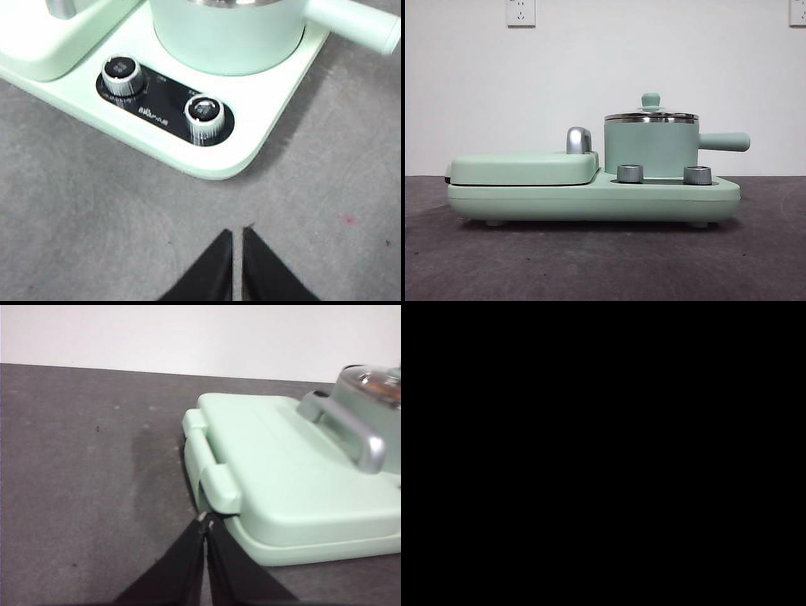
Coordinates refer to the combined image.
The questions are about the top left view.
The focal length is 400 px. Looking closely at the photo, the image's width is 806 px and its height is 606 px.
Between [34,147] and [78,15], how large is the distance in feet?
0.441

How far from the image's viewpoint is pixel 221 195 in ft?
1.227

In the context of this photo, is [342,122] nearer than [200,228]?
No

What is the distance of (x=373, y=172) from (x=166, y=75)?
21.9cm

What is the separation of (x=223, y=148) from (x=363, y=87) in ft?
0.652

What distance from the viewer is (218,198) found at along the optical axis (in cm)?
37.3

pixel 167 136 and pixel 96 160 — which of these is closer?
pixel 167 136

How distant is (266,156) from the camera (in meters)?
0.393

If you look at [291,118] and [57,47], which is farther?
[291,118]

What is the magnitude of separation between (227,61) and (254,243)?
0.270 meters

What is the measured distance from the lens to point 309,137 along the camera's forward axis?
40.1cm

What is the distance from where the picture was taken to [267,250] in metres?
0.105

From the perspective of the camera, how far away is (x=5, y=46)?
14.14 inches

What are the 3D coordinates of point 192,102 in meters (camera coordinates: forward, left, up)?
(0.336, 0.007, 0.040)

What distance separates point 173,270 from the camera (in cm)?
34.2

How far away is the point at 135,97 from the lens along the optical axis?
0.362m

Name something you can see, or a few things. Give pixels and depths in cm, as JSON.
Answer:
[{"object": "steamer", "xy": [228, 32], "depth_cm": 32.6}]

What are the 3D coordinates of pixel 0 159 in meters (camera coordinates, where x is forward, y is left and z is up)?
(0.403, 0.190, -0.008)
